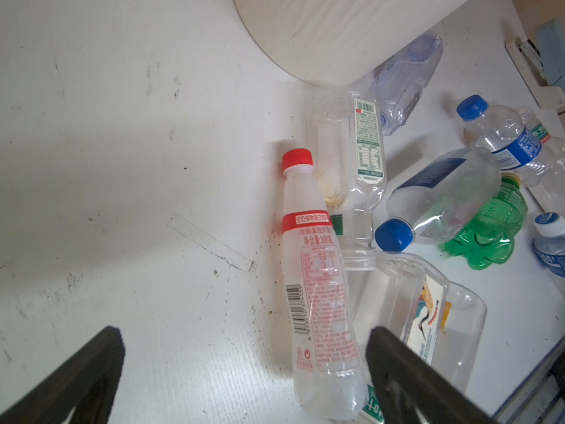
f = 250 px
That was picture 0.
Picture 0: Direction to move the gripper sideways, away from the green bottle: left.
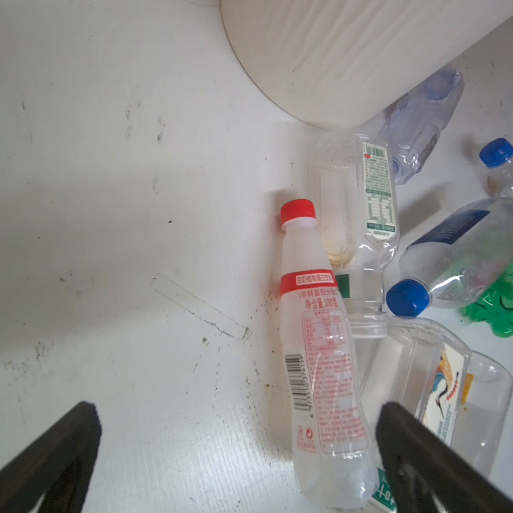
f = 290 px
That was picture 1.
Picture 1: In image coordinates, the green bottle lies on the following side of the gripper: right.
